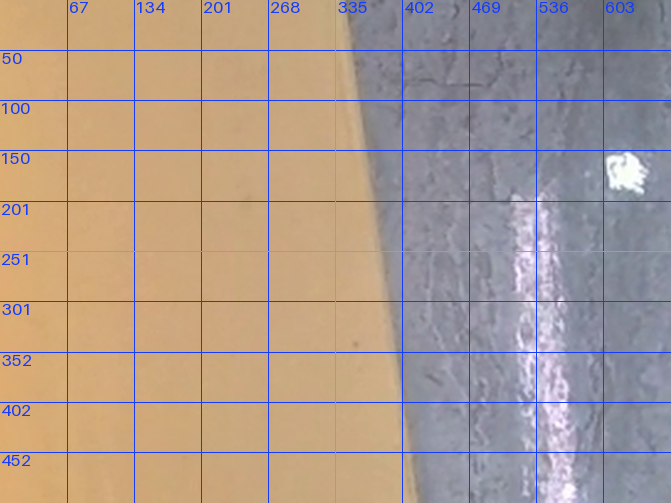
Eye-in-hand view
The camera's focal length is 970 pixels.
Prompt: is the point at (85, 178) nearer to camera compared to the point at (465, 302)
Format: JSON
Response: {"value": true}

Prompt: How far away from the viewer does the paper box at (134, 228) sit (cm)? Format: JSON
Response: {"value_cm": 7.7}

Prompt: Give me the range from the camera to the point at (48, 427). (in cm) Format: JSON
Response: {"value_cm": 7.0}

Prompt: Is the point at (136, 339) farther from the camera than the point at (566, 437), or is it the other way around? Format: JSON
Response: {"value": "point at (566, 437)"}

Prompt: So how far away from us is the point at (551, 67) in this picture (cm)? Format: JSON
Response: {"value_cm": 22.5}

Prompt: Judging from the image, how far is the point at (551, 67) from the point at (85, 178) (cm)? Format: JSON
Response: {"value_cm": 16.5}

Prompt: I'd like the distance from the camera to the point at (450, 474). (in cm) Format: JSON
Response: {"value_cm": 18.8}

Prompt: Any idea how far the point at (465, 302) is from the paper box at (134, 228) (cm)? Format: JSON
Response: {"value_cm": 13.1}

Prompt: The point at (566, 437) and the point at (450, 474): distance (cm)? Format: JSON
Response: {"value_cm": 2.5}

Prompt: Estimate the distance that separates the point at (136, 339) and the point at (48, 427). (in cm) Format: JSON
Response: {"value_cm": 1.0}

